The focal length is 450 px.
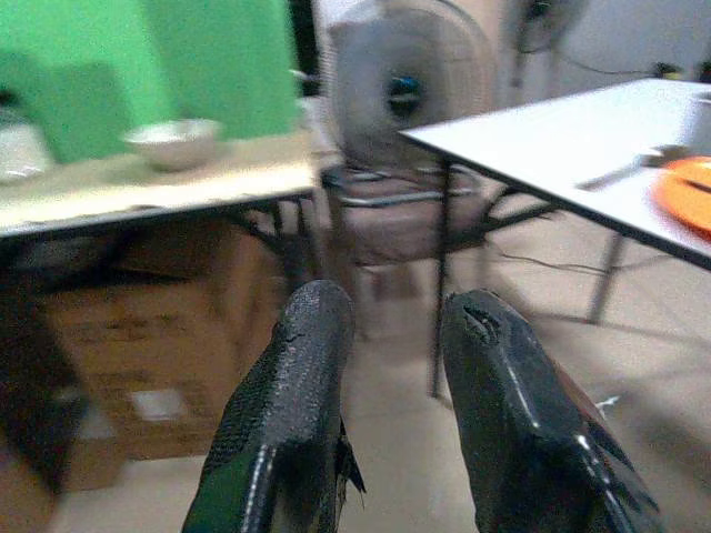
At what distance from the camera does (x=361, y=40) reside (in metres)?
1.048

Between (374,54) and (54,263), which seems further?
(374,54)

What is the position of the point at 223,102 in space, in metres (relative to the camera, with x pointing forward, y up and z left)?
(0.849, 0.308, 0.259)

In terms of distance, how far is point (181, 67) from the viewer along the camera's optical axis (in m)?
0.819

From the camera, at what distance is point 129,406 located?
36.52 inches

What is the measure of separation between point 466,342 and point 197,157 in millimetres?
745

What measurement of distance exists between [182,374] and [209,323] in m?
0.134

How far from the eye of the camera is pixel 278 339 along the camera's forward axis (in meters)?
0.075

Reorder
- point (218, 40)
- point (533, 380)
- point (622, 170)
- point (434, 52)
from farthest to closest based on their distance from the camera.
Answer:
point (434, 52), point (218, 40), point (622, 170), point (533, 380)

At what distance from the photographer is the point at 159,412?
0.935 metres

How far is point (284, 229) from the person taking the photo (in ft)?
2.345

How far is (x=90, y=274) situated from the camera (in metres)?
0.823

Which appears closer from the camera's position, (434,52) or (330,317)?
(330,317)

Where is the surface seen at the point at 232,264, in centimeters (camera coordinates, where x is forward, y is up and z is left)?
(96.0, 0.4, 27.3)

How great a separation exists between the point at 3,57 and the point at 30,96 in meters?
0.069

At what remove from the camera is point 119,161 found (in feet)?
2.787

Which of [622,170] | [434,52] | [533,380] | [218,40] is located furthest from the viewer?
[434,52]

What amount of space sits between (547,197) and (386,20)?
701 millimetres

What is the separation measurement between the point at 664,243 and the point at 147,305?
79.7 centimetres

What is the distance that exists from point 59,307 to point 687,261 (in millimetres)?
955

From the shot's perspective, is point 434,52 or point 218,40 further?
point 434,52

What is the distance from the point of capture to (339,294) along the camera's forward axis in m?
0.089

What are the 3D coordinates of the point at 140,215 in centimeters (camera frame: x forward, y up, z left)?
(59.4, 6.7, 29.1)
